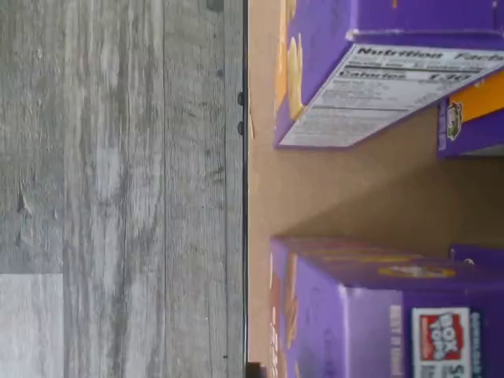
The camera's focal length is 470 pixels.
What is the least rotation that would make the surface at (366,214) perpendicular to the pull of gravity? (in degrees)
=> 0°
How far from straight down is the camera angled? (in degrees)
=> 2°
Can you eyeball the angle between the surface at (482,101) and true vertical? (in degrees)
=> 2°
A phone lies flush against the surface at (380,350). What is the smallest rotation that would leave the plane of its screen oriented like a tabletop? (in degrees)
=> 2°
